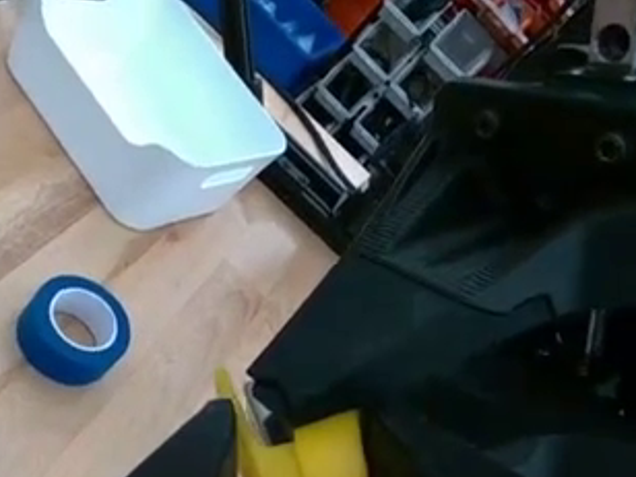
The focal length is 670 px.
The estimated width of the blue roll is 60 millimeters.
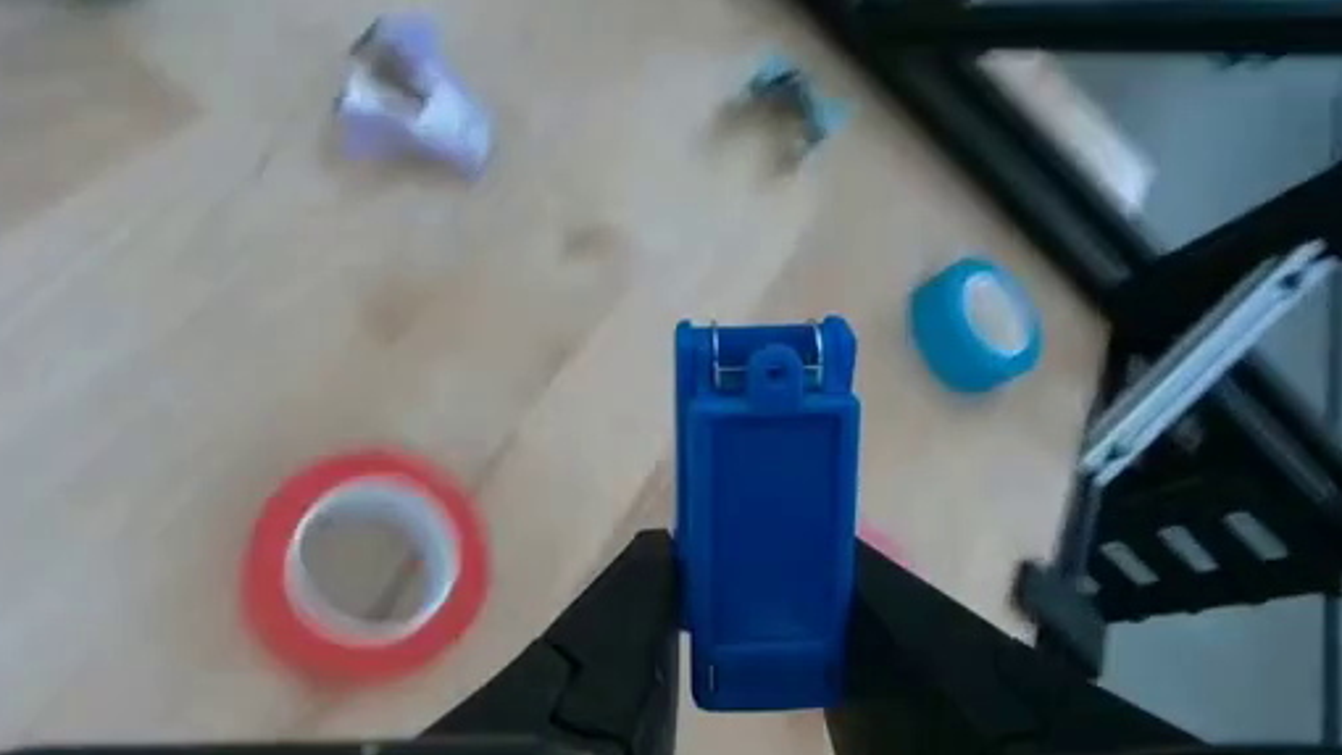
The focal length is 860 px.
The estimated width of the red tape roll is 59 millimeters.
